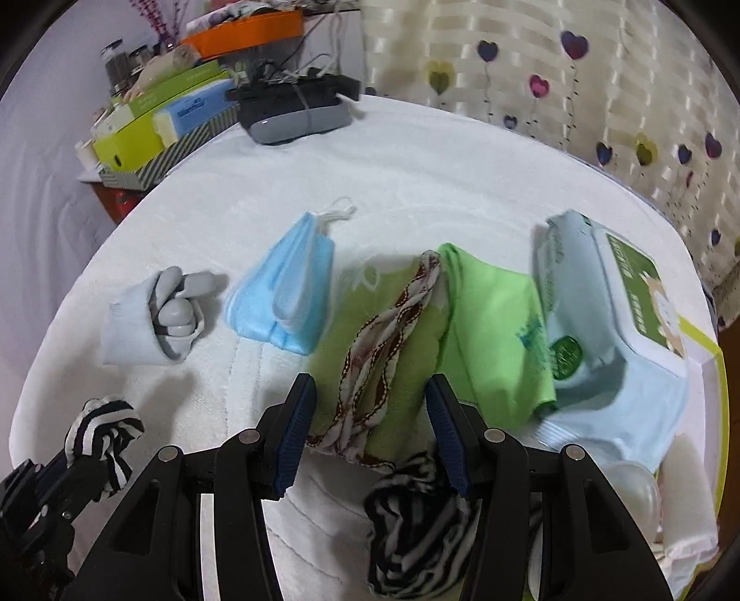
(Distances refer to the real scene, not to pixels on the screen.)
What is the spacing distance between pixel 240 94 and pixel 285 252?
0.866 ft

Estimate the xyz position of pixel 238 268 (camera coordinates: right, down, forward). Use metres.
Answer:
(-0.093, -0.030, 0.188)

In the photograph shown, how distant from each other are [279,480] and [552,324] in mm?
147

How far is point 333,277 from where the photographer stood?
18.2 cm

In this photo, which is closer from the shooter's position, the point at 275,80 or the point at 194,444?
the point at 194,444

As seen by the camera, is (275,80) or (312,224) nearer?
(312,224)

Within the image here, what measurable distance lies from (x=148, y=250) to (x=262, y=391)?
0.191m

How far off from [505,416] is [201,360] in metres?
0.177

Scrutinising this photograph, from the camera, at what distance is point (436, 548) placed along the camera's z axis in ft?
0.263

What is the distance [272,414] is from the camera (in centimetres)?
8.9

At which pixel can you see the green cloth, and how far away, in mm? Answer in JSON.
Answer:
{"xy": [421, 339], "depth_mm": 124}

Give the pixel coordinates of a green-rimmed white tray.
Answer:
[712, 351]

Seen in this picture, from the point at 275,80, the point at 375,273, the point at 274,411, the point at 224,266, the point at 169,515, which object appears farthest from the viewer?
the point at 275,80

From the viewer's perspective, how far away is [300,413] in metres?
0.094

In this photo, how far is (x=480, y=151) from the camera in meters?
0.275

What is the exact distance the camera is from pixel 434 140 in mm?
285

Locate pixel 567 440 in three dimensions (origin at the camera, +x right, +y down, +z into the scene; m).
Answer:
(0.089, 0.058, 0.094)

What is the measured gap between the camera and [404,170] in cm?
24.7

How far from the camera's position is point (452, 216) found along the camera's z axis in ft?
0.694
